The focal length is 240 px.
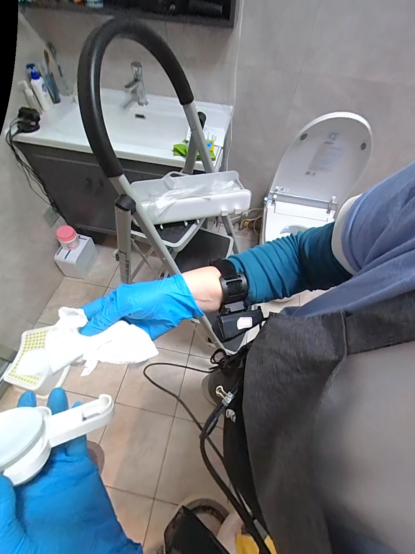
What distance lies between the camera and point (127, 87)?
1060 millimetres

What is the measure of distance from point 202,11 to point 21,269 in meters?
1.29

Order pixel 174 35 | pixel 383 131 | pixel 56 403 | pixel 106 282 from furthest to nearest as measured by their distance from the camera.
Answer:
pixel 106 282, pixel 383 131, pixel 174 35, pixel 56 403

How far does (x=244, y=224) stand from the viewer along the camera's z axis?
5.518ft

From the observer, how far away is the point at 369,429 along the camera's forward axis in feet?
0.58

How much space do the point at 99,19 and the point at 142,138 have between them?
416 mm

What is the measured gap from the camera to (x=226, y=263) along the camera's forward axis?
13.13 inches

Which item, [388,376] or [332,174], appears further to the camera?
[332,174]

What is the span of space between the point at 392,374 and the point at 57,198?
147.7 cm

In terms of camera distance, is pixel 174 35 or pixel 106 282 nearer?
pixel 174 35

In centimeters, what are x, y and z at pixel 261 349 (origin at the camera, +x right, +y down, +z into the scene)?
(7.1, 9.5, 32.0)

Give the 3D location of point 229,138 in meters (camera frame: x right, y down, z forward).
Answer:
(0.106, -0.676, 1.186)

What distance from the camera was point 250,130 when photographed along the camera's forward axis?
1154 mm

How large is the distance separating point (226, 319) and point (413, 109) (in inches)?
51.71

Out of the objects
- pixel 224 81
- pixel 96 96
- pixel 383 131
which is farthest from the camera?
pixel 383 131

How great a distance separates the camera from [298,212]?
4.387 feet

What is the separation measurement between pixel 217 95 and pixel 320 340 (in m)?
1.16

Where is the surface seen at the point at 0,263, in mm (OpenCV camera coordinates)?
(-944, -61, 1104)

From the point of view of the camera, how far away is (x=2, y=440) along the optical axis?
18.7cm

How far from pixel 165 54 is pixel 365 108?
2.927ft

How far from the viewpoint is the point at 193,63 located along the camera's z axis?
2.982 ft

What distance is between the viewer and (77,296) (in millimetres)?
1439

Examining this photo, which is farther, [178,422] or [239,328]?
[178,422]
